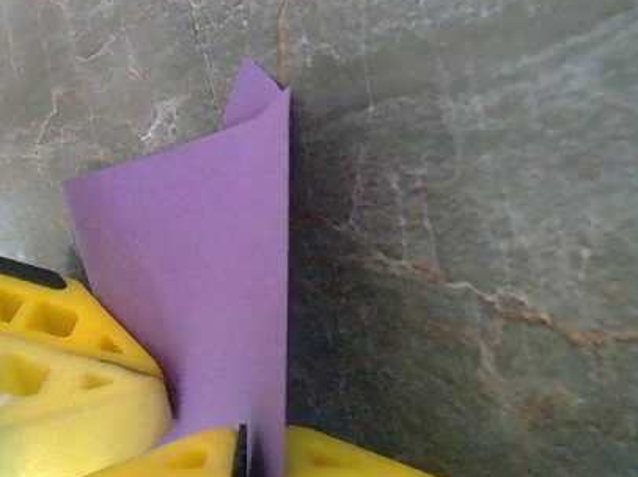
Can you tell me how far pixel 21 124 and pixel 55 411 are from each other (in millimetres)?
91

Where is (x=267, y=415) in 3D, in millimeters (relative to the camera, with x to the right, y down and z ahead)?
(-8, 26, 89)

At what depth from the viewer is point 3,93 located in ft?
0.547

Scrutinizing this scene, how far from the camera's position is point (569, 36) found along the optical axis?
66 millimetres

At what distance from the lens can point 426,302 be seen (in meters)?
0.085

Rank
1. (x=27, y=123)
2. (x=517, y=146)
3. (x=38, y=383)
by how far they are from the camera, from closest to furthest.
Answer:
(x=517, y=146) < (x=38, y=383) < (x=27, y=123)

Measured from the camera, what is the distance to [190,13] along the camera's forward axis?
0.345 feet

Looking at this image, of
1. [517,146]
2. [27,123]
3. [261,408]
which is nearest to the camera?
[517,146]

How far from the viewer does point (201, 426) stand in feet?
0.395

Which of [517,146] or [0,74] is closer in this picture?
[517,146]

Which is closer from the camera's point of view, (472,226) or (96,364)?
(472,226)

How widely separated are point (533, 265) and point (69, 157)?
11.6cm

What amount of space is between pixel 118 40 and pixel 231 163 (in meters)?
0.043

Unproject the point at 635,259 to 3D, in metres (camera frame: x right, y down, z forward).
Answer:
(0.032, 0.002, 0.067)

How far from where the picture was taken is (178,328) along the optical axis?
0.123m

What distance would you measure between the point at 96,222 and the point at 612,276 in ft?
0.354

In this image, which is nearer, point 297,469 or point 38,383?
point 297,469

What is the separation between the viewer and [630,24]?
0.062m

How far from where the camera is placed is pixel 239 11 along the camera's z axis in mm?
97

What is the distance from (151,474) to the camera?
7.3 cm

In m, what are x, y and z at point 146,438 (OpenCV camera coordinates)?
(-0.035, 0.041, 0.123)
